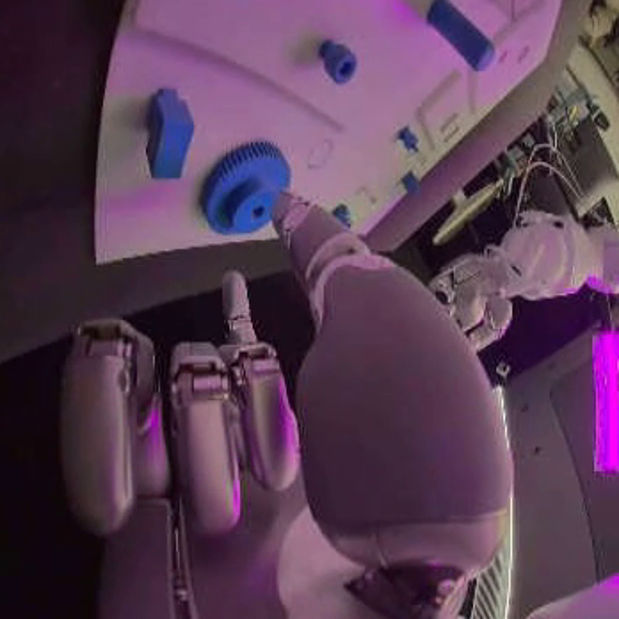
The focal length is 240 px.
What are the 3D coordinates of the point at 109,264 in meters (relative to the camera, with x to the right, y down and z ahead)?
(-0.130, -0.025, 0.122)

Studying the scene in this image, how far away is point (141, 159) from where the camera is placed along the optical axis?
0.284ft

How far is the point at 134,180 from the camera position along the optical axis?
0.09 meters

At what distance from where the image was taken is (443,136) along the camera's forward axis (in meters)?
0.23

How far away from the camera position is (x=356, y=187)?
242mm

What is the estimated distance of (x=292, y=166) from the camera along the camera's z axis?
15.9 centimetres

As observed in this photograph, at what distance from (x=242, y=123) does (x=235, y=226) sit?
0.157 feet

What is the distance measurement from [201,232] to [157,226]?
0.04 meters

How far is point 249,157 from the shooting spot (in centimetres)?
11.8

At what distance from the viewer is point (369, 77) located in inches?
4.75

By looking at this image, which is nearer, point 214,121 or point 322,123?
point 214,121

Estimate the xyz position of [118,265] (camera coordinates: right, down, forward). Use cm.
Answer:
(-12.9, -2.5, 12.9)

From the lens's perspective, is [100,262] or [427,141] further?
[427,141]

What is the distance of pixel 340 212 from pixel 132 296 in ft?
0.69

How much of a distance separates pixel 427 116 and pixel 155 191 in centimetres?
22.3

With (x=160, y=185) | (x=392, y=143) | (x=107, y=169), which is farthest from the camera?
(x=392, y=143)

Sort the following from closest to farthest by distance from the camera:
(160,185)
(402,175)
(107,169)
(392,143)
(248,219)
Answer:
1. (107,169)
2. (160,185)
3. (248,219)
4. (392,143)
5. (402,175)

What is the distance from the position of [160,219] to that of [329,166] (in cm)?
13.3

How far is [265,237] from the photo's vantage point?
0.22 meters

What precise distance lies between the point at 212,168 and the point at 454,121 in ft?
0.84

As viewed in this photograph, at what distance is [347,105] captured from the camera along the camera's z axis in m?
0.14

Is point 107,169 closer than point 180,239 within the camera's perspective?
Yes

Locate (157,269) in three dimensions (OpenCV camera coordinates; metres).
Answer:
(-0.116, -0.026, 0.160)
